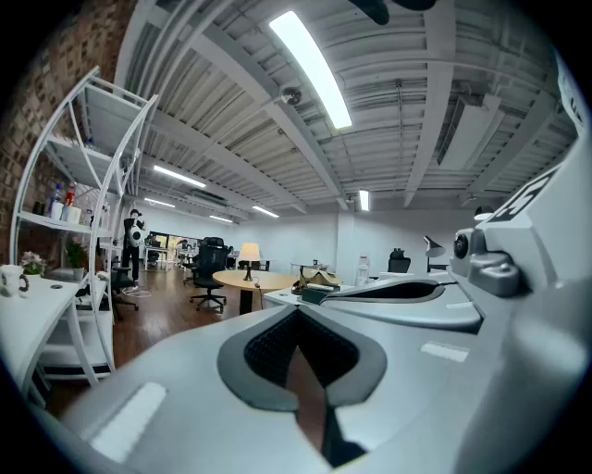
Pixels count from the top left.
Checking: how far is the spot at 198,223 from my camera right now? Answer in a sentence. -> I'd say 18 ft.
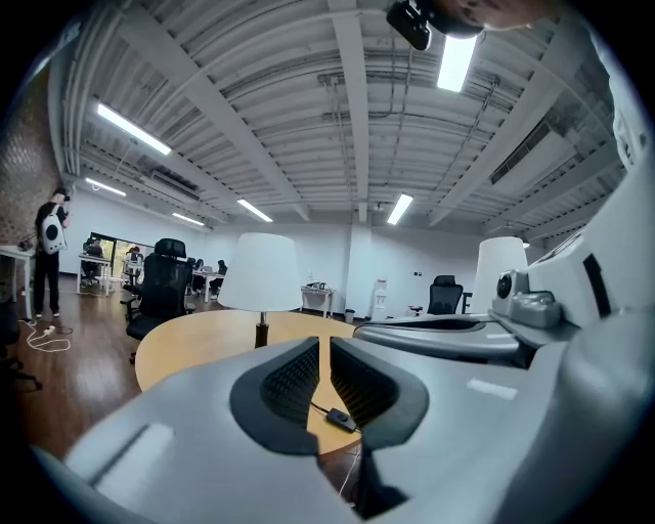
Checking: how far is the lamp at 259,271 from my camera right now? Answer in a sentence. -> I'd say 1 ft.
